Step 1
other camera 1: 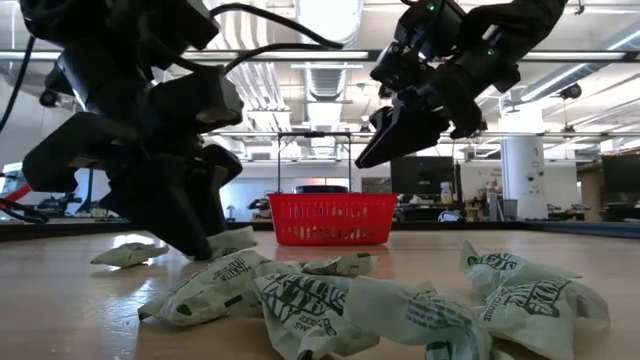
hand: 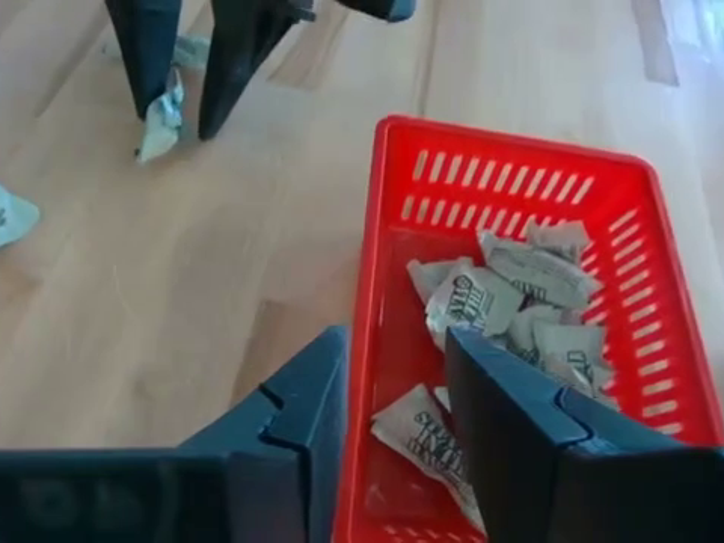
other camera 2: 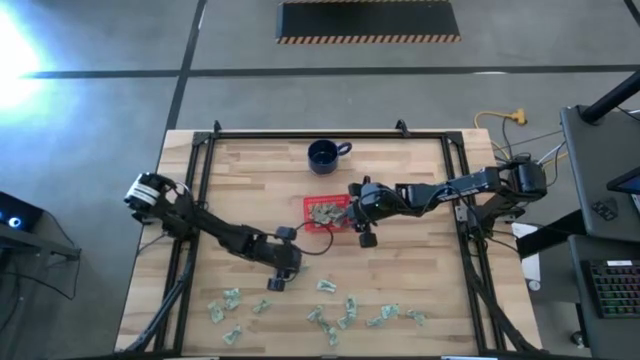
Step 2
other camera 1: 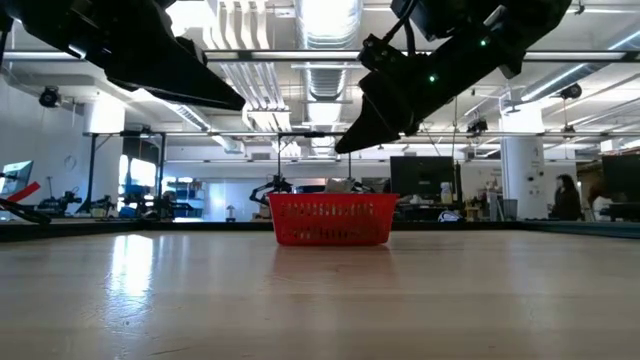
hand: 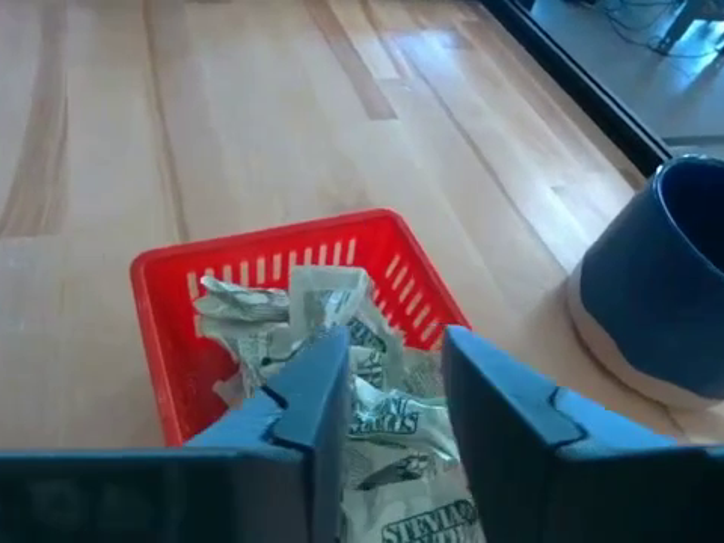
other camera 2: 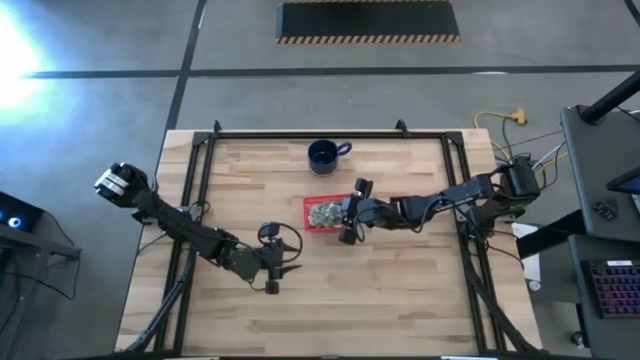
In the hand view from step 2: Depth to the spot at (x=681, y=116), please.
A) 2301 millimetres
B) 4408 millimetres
A)
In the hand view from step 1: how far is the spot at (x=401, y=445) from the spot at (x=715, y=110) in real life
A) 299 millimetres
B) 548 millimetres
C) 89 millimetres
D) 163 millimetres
A)
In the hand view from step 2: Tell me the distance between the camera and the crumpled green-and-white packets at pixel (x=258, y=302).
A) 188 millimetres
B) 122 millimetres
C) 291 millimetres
A)
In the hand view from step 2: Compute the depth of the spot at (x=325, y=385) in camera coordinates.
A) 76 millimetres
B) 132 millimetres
A)
